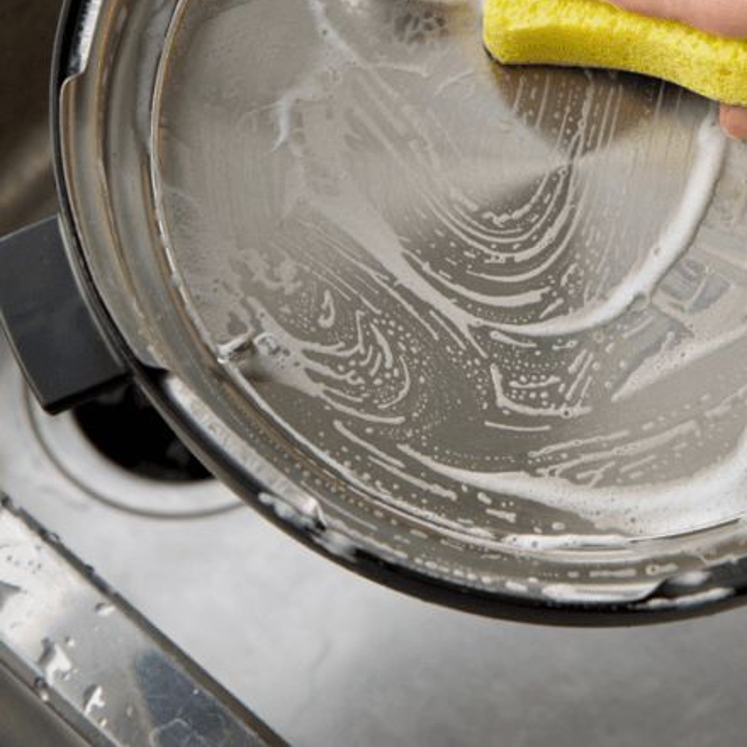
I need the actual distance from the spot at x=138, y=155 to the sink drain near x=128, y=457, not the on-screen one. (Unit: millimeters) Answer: Approx. 200 millimeters.
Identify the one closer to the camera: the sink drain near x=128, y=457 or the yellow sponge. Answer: The yellow sponge.
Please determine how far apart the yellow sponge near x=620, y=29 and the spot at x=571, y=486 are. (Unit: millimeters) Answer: Approx. 130 millimeters.
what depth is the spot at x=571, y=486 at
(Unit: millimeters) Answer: Approx. 627 millimeters.
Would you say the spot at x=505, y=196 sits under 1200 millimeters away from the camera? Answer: Yes.
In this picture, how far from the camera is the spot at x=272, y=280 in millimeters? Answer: Approx. 636 millimeters.
